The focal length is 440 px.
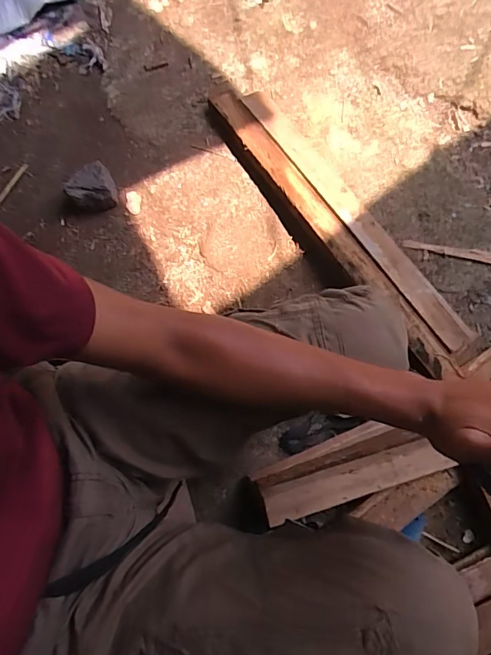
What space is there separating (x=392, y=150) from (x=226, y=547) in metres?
0.960

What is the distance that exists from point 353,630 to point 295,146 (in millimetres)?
914

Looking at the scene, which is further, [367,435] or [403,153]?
[403,153]

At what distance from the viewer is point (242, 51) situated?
1.090 metres

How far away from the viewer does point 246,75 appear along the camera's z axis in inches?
42.17

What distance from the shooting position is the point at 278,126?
1.008m

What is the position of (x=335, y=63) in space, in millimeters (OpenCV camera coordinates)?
(225, -658, 1096)

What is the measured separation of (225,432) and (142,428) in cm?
9.0

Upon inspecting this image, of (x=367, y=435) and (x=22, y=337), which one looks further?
(x=367, y=435)

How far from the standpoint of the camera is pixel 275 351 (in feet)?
1.339

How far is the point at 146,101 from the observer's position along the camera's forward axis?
1.048 meters

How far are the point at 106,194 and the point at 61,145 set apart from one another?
0.223m

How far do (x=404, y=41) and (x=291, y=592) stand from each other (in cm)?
126.0

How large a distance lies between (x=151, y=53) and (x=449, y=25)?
0.775m

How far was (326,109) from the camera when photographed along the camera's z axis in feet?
3.532

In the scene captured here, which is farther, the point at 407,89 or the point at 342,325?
the point at 407,89

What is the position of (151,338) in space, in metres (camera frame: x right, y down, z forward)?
(-0.080, 0.010, 0.375)

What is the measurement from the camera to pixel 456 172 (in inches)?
41.82

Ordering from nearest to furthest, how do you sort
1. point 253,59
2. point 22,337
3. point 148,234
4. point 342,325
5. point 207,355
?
point 22,337, point 207,355, point 342,325, point 148,234, point 253,59

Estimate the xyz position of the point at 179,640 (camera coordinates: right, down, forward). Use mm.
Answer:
(-60, 283, 399)

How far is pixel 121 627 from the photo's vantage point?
422mm

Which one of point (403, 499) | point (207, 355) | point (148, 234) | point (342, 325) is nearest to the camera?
point (207, 355)

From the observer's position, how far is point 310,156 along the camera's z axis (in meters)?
1.004
